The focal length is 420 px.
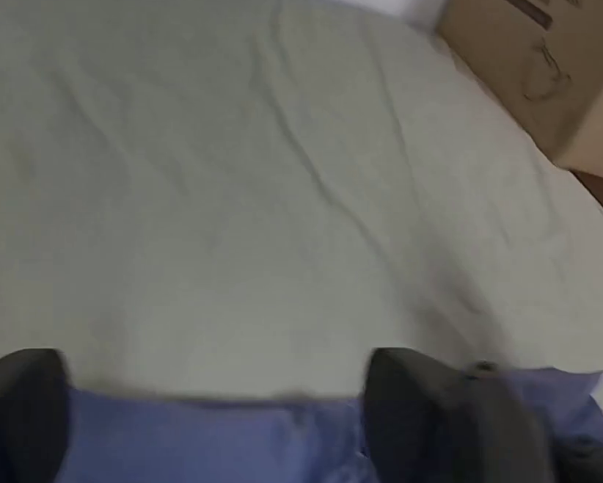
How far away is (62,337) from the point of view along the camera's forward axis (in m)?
0.25

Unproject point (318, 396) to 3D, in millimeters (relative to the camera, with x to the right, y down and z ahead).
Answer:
(15, 112, 292)

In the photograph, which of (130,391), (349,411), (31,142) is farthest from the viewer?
(31,142)

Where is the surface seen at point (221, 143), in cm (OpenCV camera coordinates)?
(-8.4, -10.3, 42.5)

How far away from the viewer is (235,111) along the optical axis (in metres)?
0.47

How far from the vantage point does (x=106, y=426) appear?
0.738 ft

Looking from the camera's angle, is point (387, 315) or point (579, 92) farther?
point (579, 92)

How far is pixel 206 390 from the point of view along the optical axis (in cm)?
26.7

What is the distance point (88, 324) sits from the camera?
0.26 meters

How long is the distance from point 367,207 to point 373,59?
0.42 m

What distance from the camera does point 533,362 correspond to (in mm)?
382

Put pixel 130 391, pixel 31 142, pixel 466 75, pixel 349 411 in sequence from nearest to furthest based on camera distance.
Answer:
1. pixel 130 391
2. pixel 349 411
3. pixel 31 142
4. pixel 466 75

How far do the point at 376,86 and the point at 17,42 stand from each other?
556 millimetres

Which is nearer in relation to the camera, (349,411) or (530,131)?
(349,411)

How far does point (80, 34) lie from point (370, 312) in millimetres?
527

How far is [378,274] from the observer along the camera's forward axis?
38.6cm

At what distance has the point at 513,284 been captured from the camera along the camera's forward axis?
0.45 m

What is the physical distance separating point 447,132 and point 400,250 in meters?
0.31

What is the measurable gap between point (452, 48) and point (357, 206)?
83.7cm

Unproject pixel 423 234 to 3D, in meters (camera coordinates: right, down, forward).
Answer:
(0.132, -0.005, 0.443)

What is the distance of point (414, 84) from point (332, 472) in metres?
0.66

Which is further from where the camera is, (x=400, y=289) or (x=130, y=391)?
(x=400, y=289)

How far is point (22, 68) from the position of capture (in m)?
0.39
